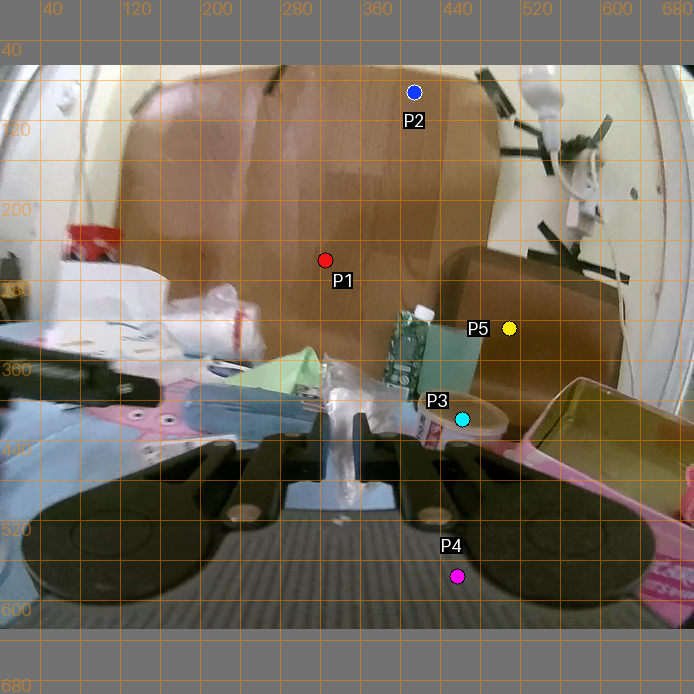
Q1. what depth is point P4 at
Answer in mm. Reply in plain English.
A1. The distance from the camera to point P4 is 40 millimeters.

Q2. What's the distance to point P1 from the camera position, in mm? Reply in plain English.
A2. In this image, the depth of point P1 is roughly 463 millimeters.

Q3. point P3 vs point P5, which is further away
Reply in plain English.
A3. Between point P3 and point P5, the one lying at greater depth is point P5.

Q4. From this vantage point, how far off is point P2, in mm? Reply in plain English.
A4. From the lens, point P2 is about 366 millimeters away.

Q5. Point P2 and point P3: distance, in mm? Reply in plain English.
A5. Measured point to point, point P2 and point P3 are 464 millimeters apart.

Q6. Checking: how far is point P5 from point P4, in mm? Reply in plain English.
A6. The estimated distance from point P4 to point P5 is 447 millimeters.

